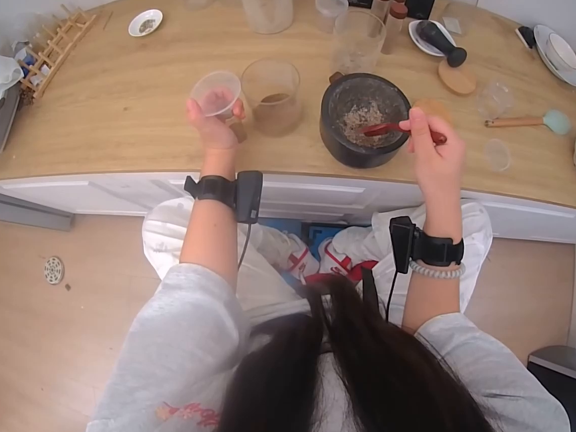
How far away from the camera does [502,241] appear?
1201 mm

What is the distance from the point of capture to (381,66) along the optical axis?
529 mm

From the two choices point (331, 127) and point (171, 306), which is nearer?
point (171, 306)

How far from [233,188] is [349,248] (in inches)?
18.58

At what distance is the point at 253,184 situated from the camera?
1.371ft

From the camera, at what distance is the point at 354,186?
641 mm

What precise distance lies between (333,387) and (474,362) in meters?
0.150

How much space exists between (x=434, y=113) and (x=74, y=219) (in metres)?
1.586

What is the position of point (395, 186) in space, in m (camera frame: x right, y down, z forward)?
(0.226, -0.064, 0.627)

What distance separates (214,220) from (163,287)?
4.31 inches

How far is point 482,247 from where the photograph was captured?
0.527 meters

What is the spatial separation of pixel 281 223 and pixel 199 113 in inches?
27.71

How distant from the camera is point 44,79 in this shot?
1.868ft

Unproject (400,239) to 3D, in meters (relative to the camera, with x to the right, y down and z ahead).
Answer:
(0.140, 0.028, 0.367)

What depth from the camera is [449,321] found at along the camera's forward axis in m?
0.336

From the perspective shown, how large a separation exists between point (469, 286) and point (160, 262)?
1.916ft

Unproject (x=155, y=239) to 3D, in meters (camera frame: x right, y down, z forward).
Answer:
(-0.252, 0.043, 0.555)

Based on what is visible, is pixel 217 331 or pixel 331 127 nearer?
pixel 217 331

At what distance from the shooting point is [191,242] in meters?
0.383

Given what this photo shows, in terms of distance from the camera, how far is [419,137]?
1.017ft
